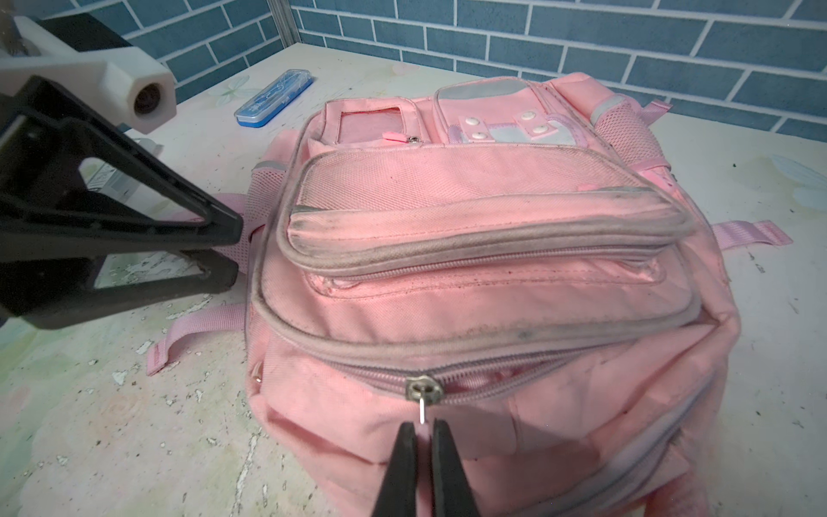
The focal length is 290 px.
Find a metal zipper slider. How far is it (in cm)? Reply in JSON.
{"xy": [423, 390], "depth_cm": 9.7}
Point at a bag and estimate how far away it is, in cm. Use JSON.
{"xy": [486, 264], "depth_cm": 12.4}
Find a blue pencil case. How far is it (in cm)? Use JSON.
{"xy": [277, 95], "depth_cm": 48.5}
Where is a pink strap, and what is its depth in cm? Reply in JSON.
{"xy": [733, 232], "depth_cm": 27.3}
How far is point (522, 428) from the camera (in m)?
0.11
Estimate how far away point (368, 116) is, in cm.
27.0
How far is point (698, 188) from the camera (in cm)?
31.1
